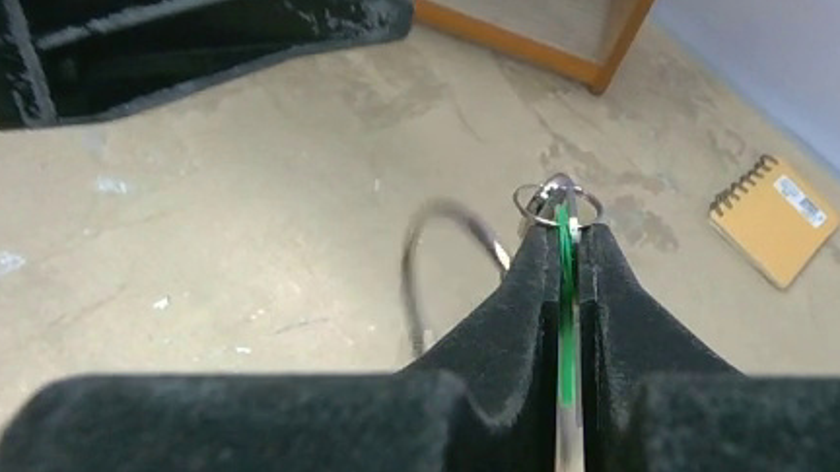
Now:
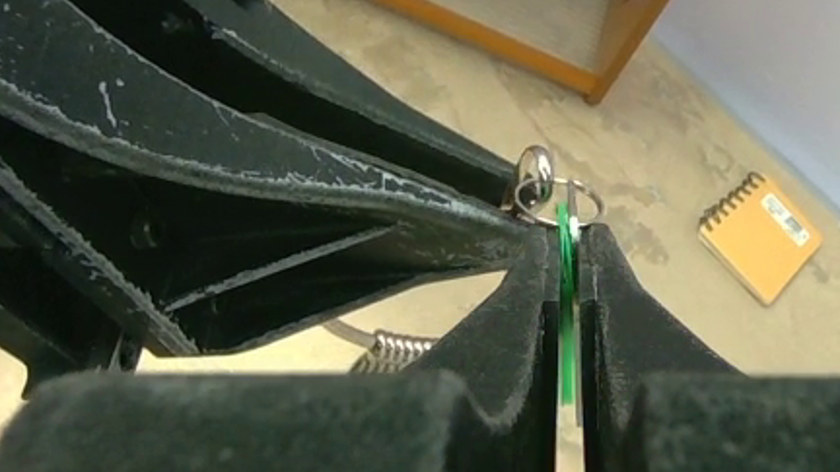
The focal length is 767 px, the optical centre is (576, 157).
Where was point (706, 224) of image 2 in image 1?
[717, 209]
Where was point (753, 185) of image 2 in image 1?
[765, 168]
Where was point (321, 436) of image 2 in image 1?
on the gripper
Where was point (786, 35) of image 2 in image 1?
[793, 14]
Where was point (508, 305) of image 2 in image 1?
on the gripper
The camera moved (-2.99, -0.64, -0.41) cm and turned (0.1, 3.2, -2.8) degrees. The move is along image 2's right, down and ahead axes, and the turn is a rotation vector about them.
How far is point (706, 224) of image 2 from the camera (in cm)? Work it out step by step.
In image 1: (717, 209)
Lens distortion: small
With the camera's turn undone = (717, 209) rotated by (-0.1, -3.2, 2.8) degrees = (670, 216)
Shift in x = 670 − 706 = -36 px
Pixels from centre = 670 − 576 = 94 px
Depth = (focal length × move right − pixels from centre × move ahead) ÷ shift = (767 × (-2.99) − 94 × (-0.41)) ÷ (-36) = (-2293.33 − (-38.54)) ÷ (-36) = -2254.79 ÷ (-36) = 62.6 cm
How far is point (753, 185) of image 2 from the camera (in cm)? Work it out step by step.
In image 1: (765, 168)
Lens distortion: small
With the camera's turn undone = (765, 168) rotated by (-0.1, -3.2, 2.8) degrees = (719, 177)
Shift in x = 719 − 753 = -34 px
Pixels from centre = 719 − 576 = 143 px
Depth = (focal length × move right − pixels from centre × move ahead) ÷ shift = (767 × (-2.99) − 143 × (-0.41)) ÷ (-34) = (-2293.33 − (-58.63)) ÷ (-34) = -2234.7 ÷ (-34) = 65.7 cm
